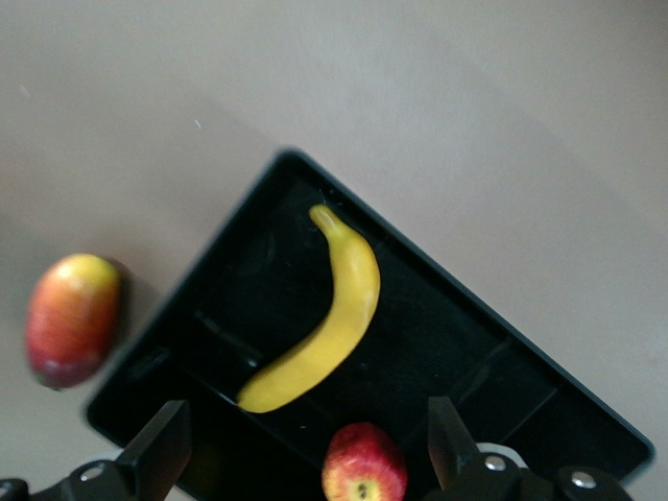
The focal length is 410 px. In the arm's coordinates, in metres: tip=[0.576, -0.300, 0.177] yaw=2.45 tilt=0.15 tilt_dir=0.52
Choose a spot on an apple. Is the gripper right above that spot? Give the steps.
Apple: pixel (361, 467)
Where the gripper would land: (334, 288)
Offset right in the picture ≈ 0.020 m
Offset up in the picture ≈ -0.139 m
Picture right, in the arm's axes = (cos(yaw), sin(yaw)) = (cos(2.45), sin(2.45)) = (-0.770, 0.638)
Picture up, in the arm's axes = (-sin(yaw), cos(yaw)) = (-0.638, -0.770)
Move = offset right · picture right + offset up · picture up = 0.020 · (-0.770, 0.638) + (-0.139) · (-0.638, -0.770) = (0.073, 0.120) m
New position = tip + move = (0.576, -0.300) + (0.073, 0.120) = (0.649, -0.180) m
Distance to move = √(0.073² + 0.120²) = 0.140 m
Lined up (within 0.02 m)? 0.140 ≥ 0.02, so no
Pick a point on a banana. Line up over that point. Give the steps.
Banana: pixel (351, 303)
Where the gripper would land: (334, 288)
Offset right in the picture ≈ 0.013 m
Offset up in the picture ≈ -0.011 m
Picture right, in the arm's axes = (cos(yaw), sin(yaw)) = (cos(2.45), sin(2.45)) = (-0.770, 0.638)
Picture up, in the arm's axes = (-sin(yaw), cos(yaw)) = (-0.638, -0.770)
Move = offset right · picture right + offset up · picture up = 0.013 · (-0.770, 0.638) + (-0.011) · (-0.638, -0.770) = (-0.003, 0.017) m
New position = tip + move = (0.576, -0.300) + (-0.003, 0.017) = (0.573, -0.283) m
Distance to move = √((-0.003)² + 0.017²) = 0.017 m
Lined up before moving (within 0.02 m)? 0.017 < 0.02, so yes
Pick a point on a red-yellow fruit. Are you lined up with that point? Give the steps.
Red-yellow fruit: pixel (71, 318)
Where the gripper would land: (334, 288)
Offset right in the picture ≈ -0.208 m
Offset up in the picture ≈ -0.018 m
Picture right, in the arm's axes = (cos(yaw), sin(yaw)) = (cos(2.45), sin(2.45)) = (-0.770, 0.638)
Picture up, in the arm's axes = (-sin(yaw), cos(yaw)) = (-0.638, -0.770)
Move = offset right · picture right + offset up · picture up = -0.208 · (-0.770, 0.638) + (-0.018) · (-0.638, -0.770) = (0.172, -0.119) m
New position = tip + move = (0.576, -0.300) + (0.172, -0.119) = (0.748, -0.419) m
Distance to move = √(0.172² + (-0.119)²) = 0.209 m
Lined up (within 0.02 m)? 0.209 ≥ 0.02, so no
